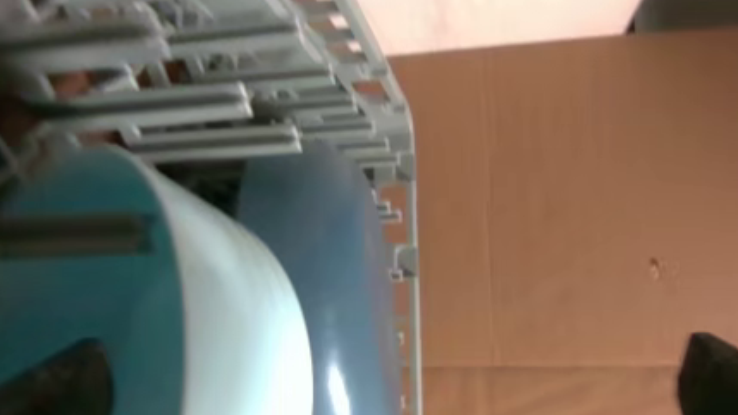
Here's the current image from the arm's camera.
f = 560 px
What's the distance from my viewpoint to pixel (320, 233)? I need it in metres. 0.260
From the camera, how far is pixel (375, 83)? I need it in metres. 0.481
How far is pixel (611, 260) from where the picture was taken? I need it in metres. 0.654
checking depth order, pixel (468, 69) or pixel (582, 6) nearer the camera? pixel (582, 6)
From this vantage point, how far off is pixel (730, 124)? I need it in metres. 0.633
